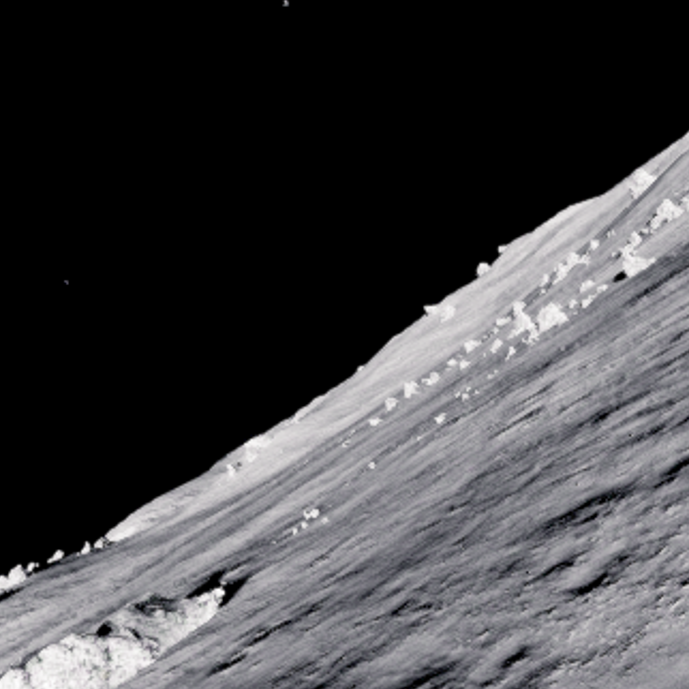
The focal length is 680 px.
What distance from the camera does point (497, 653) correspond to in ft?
24.6

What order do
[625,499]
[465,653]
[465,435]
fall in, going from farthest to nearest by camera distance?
[465,435] → [625,499] → [465,653]

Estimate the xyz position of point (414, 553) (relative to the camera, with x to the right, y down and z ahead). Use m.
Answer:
(1.45, 4.43, 13.85)

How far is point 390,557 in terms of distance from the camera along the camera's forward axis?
14.7 m

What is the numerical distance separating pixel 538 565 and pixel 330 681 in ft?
11.7

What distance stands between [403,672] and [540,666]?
240cm

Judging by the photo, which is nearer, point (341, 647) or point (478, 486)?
point (341, 647)

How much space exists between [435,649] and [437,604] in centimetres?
153

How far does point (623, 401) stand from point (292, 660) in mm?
8902

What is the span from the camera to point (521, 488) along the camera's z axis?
13.5 metres

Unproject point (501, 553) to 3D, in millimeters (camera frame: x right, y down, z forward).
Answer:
(2497, 3374, 10608)

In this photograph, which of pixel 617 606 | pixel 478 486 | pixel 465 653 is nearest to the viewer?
pixel 617 606

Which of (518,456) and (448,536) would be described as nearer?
(448,536)

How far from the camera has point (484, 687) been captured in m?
6.91

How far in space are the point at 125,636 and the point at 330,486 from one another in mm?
18241

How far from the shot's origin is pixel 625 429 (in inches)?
512

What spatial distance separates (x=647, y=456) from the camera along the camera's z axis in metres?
10.9

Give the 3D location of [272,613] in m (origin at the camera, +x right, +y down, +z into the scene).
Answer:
(-1.87, 7.06, 16.81)

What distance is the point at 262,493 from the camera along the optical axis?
65476mm

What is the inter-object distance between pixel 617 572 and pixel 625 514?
5.29 feet

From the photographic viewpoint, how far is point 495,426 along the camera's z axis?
2263 centimetres

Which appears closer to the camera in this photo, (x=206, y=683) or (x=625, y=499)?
(x=625, y=499)

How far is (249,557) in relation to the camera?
3115 cm
